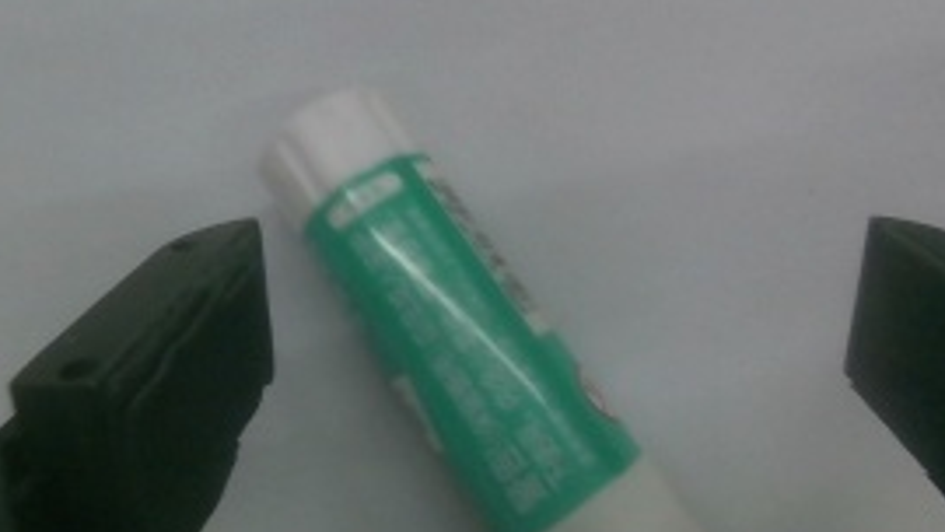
Operator: Looking at the picture, what's the actual width of the green label? Give it in inches. Tell me briefly.
Robot: A gripper closing on the green label needs an opening of about 0.9 inches.
Operator: What would the green label measure tip to tip? Give it in inches. Tell me briefly.
Robot: Based on the photo, the length of the green label is estimated at 2.2 inches.
